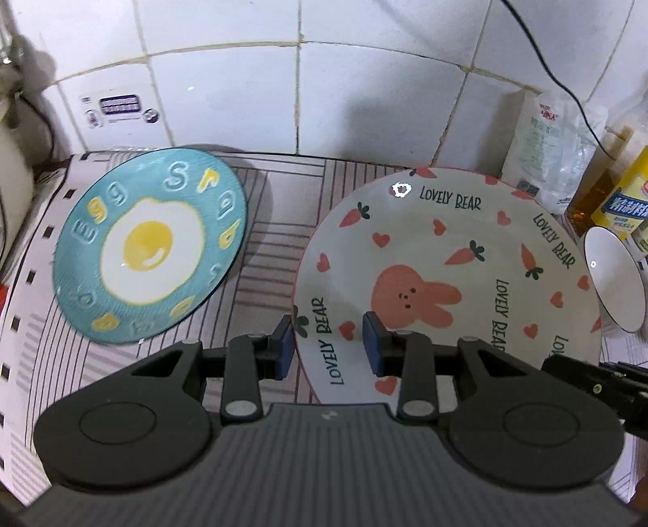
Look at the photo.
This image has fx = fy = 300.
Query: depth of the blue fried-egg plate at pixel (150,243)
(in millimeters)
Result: 238 mm.
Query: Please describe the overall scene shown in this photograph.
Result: Two decorated plates stand upright against a white tiled wall, on a surface covered with a light, line-patterned material. The black jaws of a gripper extend into view from the bottom, and a white bowl, a plastic bag and a yellow-labelled item are at the right.
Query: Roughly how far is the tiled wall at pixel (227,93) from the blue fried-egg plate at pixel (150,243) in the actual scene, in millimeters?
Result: 157 mm.
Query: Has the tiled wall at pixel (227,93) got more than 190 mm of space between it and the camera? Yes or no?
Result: Yes.
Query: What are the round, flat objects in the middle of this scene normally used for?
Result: They are plates, which are normally used for serving and holding food.
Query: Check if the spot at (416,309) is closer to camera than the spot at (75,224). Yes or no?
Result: Yes.
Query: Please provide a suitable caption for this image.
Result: A black gripper faces a blue fried-egg plate and a rabbit-and-carrot plate resting against a tiled wall.
